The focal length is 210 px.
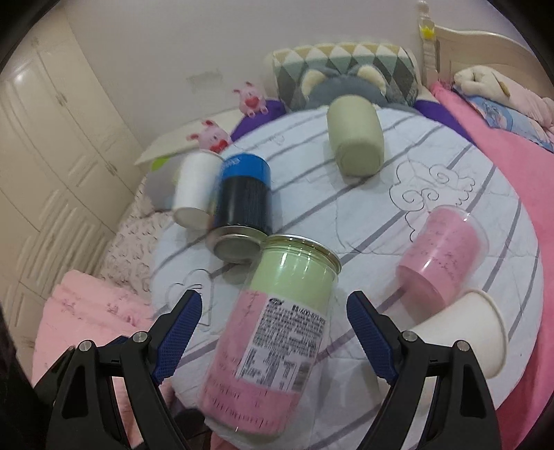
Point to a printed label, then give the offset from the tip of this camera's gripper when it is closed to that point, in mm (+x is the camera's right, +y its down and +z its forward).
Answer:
(277, 335), offset (1, 18, -20)

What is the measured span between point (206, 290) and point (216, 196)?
0.316 ft

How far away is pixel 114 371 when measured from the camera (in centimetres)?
5.4

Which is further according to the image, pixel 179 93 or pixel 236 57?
pixel 179 93

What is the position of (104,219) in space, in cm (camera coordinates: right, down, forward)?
(-135.1, -14.0, 130.3)

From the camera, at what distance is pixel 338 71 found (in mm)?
671

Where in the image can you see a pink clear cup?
(443,249)

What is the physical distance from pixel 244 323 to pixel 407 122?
1.310 ft

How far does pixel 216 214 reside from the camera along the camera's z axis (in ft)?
0.61

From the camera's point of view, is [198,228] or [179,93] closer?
[198,228]

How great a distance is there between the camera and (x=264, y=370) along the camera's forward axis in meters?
0.10

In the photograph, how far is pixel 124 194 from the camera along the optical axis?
148.0cm

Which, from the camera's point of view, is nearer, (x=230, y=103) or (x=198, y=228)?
(x=198, y=228)

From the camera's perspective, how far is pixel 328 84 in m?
0.67

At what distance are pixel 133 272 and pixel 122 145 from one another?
1241 mm

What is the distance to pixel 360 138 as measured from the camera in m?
0.20

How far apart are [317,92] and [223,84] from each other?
2.238 ft

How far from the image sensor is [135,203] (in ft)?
4.04

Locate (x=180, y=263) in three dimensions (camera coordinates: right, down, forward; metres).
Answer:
(-0.113, 0.032, 0.240)
